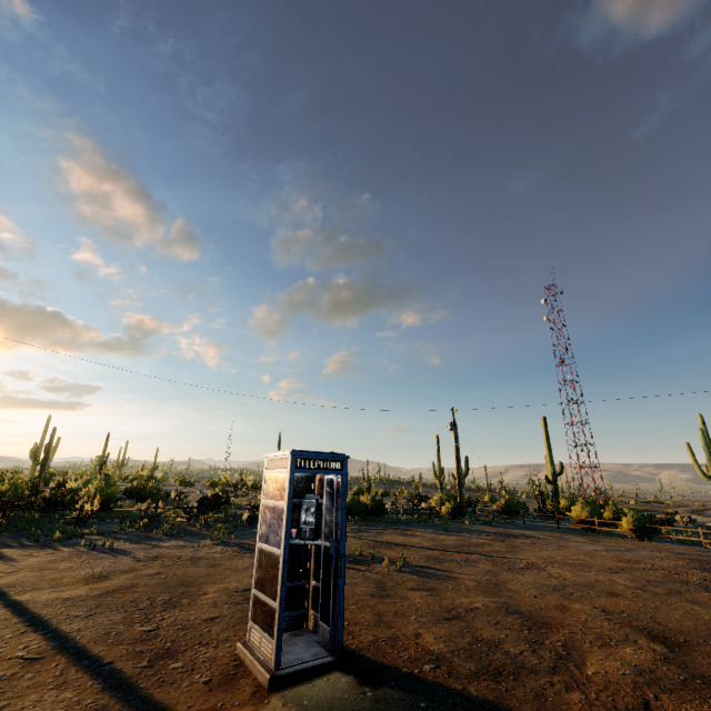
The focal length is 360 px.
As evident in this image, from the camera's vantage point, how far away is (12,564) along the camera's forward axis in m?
9.03

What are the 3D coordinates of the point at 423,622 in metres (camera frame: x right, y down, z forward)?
(1.21, 4.72, 6.29)

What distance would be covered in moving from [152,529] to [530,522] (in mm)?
26095

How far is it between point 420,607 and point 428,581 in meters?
2.25

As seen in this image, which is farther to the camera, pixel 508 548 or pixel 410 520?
pixel 410 520

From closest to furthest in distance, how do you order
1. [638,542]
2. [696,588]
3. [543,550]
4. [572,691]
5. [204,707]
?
[204,707]
[572,691]
[696,588]
[543,550]
[638,542]

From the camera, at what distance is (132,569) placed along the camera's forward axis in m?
9.27

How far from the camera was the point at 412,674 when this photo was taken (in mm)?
4547

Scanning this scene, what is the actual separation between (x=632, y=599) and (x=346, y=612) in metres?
6.52

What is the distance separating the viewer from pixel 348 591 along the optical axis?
7938 mm

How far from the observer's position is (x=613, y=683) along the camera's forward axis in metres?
4.46

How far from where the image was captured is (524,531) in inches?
847

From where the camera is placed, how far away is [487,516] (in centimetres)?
3025

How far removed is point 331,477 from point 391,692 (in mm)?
2593

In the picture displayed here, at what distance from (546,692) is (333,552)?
2.99 metres

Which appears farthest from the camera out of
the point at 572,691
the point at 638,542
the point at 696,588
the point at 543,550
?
the point at 638,542

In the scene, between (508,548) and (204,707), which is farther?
(508,548)

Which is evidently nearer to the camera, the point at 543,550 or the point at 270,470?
the point at 270,470

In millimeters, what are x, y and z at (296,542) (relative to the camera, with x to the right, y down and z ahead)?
(-927, 2921, 5547)

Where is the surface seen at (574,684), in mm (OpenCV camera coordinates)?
(2741, 4115, 4441)

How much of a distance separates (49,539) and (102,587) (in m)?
7.65

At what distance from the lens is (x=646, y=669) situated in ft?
15.9

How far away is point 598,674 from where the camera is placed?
15.3 ft
